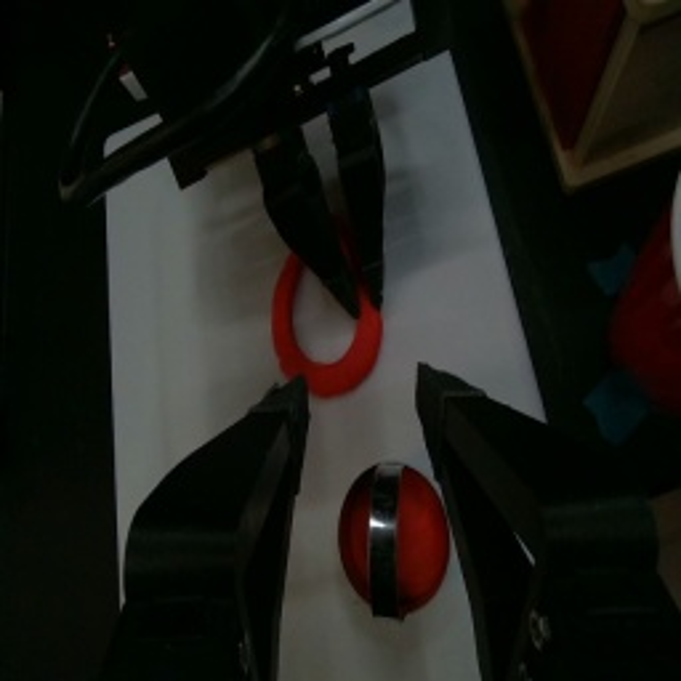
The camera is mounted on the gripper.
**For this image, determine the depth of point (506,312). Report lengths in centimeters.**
22.7

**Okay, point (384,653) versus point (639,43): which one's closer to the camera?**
point (639,43)

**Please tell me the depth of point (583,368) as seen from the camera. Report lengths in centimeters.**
21.2

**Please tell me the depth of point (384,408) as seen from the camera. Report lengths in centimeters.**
23.3

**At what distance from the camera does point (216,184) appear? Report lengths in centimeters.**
29.2

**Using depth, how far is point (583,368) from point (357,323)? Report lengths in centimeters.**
11.9

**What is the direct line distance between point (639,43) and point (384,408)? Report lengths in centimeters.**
16.5

